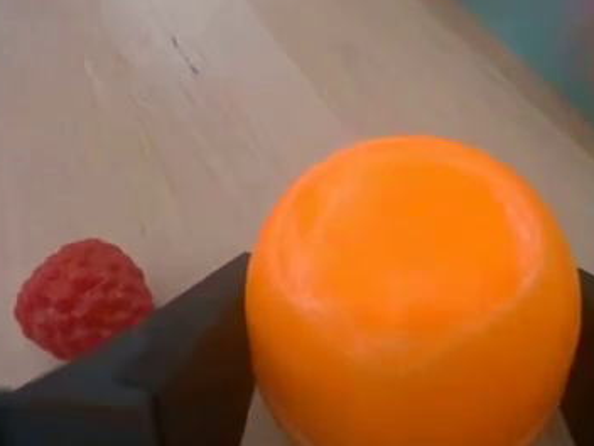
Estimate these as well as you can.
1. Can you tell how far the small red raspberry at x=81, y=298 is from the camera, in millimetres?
about 110 millimetres
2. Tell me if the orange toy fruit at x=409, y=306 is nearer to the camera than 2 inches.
no
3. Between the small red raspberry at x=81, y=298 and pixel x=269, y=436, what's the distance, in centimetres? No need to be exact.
about 4 centimetres
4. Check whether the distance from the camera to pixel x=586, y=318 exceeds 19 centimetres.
no
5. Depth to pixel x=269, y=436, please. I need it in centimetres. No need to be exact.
about 11 centimetres
